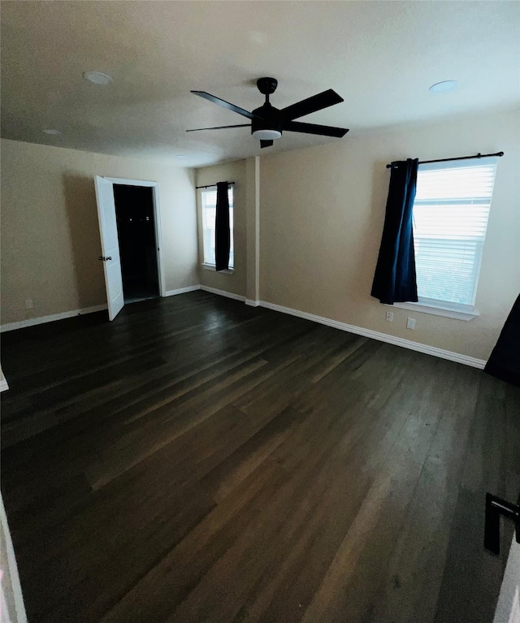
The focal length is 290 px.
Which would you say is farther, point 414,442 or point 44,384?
point 44,384

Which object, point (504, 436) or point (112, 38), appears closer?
point (112, 38)

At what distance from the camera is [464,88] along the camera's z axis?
2.17 m

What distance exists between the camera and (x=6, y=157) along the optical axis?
3631 millimetres

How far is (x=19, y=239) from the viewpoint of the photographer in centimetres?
389

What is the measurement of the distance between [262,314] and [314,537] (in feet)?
11.3

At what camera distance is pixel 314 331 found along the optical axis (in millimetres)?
3988

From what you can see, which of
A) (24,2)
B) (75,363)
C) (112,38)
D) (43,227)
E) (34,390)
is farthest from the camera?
(43,227)

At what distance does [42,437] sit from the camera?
2045 millimetres

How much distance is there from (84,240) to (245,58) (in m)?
3.81

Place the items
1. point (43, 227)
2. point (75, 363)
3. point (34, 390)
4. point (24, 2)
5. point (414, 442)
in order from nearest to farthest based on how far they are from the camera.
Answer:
point (24, 2), point (414, 442), point (34, 390), point (75, 363), point (43, 227)

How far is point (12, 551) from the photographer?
4.14ft

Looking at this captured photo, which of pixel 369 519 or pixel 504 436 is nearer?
pixel 369 519

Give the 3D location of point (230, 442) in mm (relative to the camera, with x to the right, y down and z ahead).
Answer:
(-209, 920, 2025)

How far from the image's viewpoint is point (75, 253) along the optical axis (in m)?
4.45

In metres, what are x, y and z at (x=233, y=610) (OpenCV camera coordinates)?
(-0.10, 1.19, 1.14)

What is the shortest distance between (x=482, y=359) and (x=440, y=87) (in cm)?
255

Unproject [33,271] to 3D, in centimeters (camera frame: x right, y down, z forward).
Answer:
(-322, -57, 410)

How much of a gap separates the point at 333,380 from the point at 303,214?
2499mm

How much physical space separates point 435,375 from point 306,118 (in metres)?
2.89

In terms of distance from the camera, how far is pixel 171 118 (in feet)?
9.32

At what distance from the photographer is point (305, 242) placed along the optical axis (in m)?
4.24

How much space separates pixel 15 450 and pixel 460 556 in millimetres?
2632
